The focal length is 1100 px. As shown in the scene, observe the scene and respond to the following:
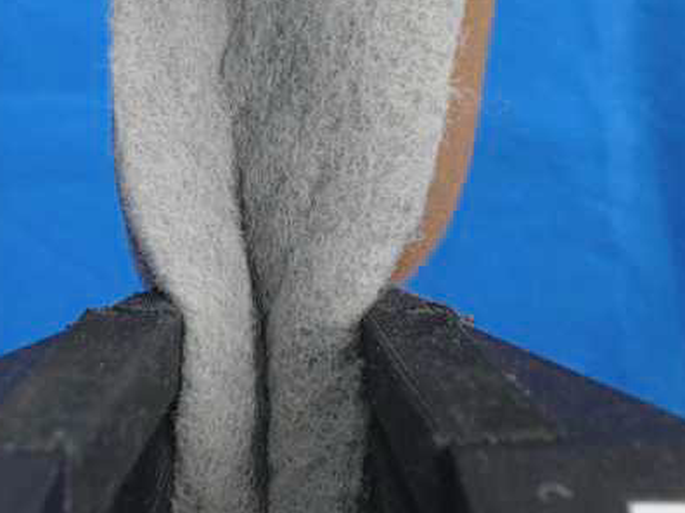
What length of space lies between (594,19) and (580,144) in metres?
0.041

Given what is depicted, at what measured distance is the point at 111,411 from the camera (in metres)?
0.099

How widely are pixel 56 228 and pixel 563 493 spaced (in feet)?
0.849

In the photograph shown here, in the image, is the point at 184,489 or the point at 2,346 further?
the point at 2,346

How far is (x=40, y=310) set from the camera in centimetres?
31.2

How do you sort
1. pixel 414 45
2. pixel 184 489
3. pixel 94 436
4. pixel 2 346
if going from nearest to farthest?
pixel 94 436
pixel 414 45
pixel 184 489
pixel 2 346

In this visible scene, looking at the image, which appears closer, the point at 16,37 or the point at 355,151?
the point at 355,151

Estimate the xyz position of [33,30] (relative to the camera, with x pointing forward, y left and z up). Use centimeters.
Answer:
(33.6, 9.6, 7.1)

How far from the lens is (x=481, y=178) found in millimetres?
324

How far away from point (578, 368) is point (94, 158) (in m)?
0.153

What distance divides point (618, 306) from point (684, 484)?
0.239m

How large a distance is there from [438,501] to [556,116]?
250 mm

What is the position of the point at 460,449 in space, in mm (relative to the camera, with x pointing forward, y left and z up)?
(89, -9, -16)

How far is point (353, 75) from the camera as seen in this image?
11.5 centimetres

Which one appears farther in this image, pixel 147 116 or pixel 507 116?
pixel 507 116

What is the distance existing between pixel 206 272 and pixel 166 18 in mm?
29

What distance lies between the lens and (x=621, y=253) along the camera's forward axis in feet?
1.048

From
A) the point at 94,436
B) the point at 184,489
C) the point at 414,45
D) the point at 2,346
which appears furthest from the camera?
the point at 2,346

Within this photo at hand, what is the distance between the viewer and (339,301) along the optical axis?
12.3 cm

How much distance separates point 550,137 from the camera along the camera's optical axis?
0.328m

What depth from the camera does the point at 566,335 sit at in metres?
0.312

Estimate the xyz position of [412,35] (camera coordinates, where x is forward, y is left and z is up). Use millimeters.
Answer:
(113, -7, 22)

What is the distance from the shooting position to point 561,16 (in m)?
0.339
